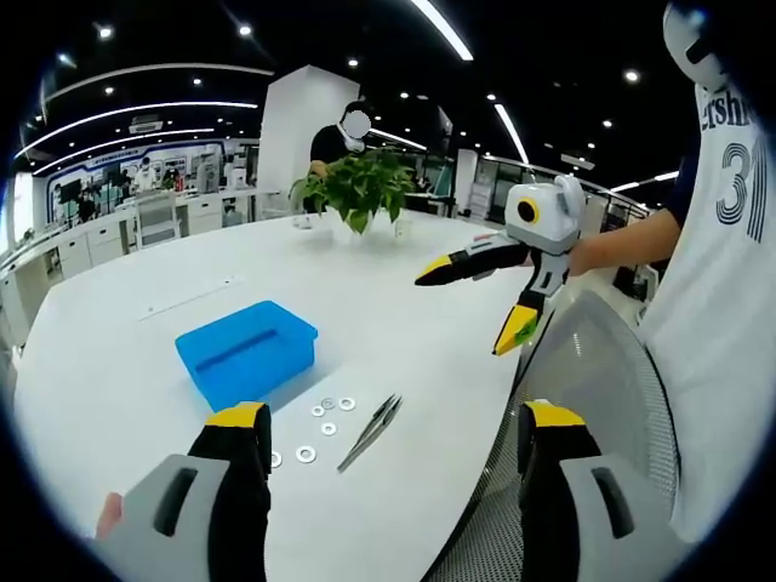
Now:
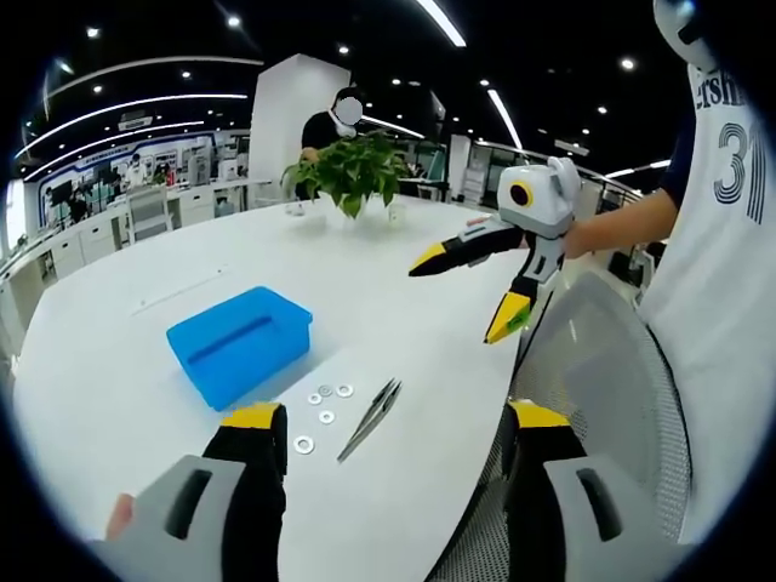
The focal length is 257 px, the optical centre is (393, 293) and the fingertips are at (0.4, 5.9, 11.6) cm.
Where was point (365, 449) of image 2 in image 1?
[364, 461]
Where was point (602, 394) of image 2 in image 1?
[598, 411]
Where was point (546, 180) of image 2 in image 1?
[552, 198]
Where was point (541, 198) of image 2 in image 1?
[547, 215]
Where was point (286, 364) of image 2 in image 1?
[291, 376]
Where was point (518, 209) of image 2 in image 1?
[524, 225]
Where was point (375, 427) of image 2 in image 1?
[375, 440]
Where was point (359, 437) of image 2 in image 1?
[359, 448]
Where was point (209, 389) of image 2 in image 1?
[215, 398]
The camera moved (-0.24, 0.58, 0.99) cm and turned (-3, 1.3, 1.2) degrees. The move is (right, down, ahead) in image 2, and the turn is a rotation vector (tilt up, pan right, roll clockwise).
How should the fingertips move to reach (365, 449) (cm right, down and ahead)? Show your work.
In image 1: (364, 461)
Lens distortion: too large to triangulate
Depth ≈ 20.7 cm
Right of the camera ≈ -2.6 cm
Down from the camera ≈ 14.7 cm
Offset = (right, down, depth) − fingertips = (-2.6, 14.7, 20.7) − (0.4, 5.9, 11.6) = (-3.0, 8.8, 9.1) cm
Would the fingertips close on that exact spot? no
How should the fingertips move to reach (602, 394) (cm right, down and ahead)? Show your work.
In image 1: (598, 411)
Lens distortion: too large to triangulate
Depth ≈ 17.9 cm
Right of the camera ≈ 21.1 cm
Down from the camera ≈ 10.3 cm
Offset = (right, down, depth) − fingertips = (21.1, 10.3, 17.9) − (0.4, 5.9, 11.6) = (20.7, 4.4, 6.3) cm
Would the fingertips close on that exact spot? no
